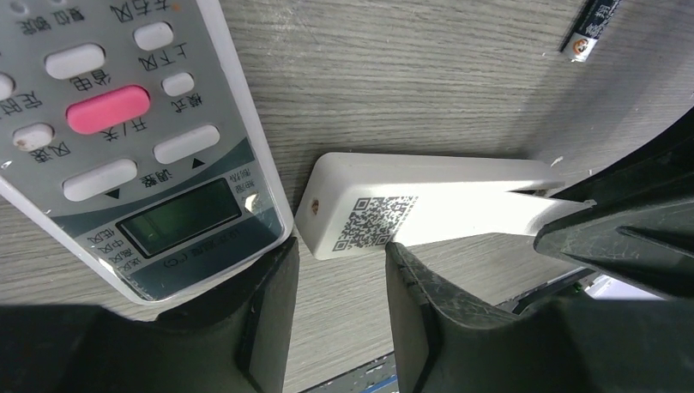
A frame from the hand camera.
the spot at pixel <296, 247> depth estimate = 13.8 cm
the spot at pixel <86, 120> camera range = 7.0 cm
far object the spot at pixel <305, 323> vs the spot at pixel <686, 341> = the spot at pixel <305, 323>
front-most of the spot at pixel <307, 57>, the spot at pixel <678, 273> = the spot at pixel <307, 57>
